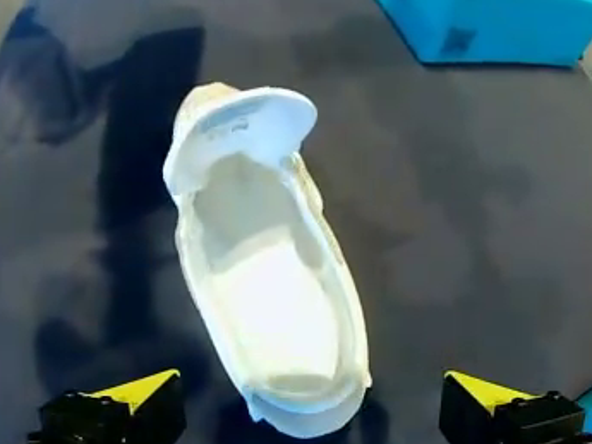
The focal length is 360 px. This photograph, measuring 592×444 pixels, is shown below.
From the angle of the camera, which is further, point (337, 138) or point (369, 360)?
point (337, 138)

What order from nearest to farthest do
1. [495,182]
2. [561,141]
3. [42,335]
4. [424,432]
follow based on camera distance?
1. [424,432]
2. [42,335]
3. [495,182]
4. [561,141]

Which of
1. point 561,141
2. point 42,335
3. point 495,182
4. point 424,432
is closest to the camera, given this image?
point 424,432

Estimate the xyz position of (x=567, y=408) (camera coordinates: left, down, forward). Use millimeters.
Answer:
(-67, 45, 62)

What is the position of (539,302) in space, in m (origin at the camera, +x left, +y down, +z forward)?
(-0.228, 0.072, 0.277)

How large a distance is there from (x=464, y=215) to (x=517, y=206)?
6.8 cm

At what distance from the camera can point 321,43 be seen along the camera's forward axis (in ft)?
1.309

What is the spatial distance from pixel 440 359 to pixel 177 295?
220 mm

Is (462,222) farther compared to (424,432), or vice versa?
(462,222)

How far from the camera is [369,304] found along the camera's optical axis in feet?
0.914

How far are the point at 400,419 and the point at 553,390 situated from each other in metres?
0.156

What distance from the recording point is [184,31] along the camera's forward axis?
0.414 m

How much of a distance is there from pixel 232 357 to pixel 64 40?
546 millimetres

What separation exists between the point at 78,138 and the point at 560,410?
44.4 centimetres

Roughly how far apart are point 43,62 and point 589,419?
2.591 feet

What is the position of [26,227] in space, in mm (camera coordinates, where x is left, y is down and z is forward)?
(285, 0, 304)

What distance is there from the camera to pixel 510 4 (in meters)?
0.301

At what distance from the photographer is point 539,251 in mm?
297

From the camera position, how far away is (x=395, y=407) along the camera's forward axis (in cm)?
24.6

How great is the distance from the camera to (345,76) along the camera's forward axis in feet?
1.234

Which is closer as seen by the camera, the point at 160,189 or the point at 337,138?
the point at 160,189

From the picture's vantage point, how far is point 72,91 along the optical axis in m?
0.377

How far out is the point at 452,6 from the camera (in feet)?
1.005
